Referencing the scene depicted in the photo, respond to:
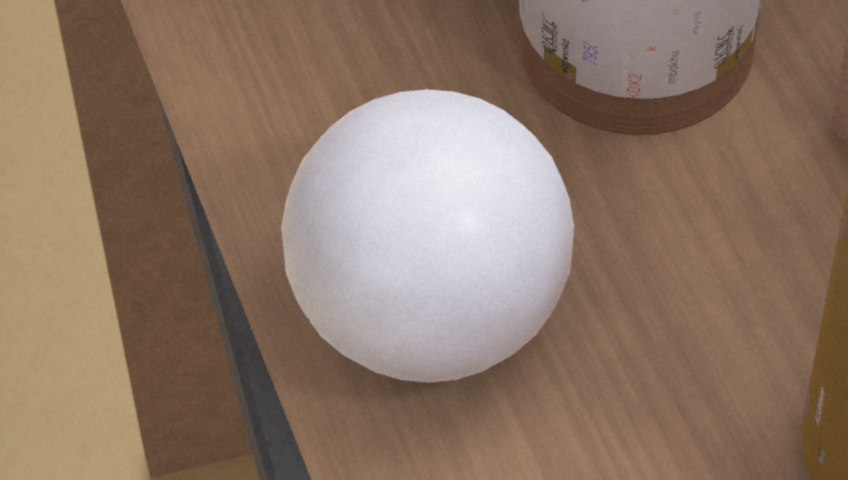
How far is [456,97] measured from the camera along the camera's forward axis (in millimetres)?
600

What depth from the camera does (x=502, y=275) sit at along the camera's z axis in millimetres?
582

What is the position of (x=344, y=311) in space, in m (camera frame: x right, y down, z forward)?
(-0.018, 0.016, 0.588)

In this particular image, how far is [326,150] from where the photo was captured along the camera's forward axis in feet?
1.949

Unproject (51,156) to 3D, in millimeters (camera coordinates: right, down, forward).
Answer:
(-238, -53, 1703)

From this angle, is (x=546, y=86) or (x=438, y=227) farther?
(x=546, y=86)

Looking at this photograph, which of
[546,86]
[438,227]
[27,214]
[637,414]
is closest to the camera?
[438,227]

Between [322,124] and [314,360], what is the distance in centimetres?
7.0

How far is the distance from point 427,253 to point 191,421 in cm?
96.6

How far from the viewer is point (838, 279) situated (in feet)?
1.798

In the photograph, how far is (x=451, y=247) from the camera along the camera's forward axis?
57.7cm

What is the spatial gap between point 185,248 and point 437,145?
32.23 inches

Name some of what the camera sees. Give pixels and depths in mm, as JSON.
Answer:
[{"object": "ball", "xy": [427, 235], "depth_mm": 576}]

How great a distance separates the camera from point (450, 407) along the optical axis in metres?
0.622

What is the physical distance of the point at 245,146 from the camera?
0.667m

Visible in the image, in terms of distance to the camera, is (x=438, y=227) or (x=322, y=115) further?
(x=322, y=115)

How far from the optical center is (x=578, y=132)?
26.30 inches

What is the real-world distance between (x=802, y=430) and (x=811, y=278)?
0.160 ft
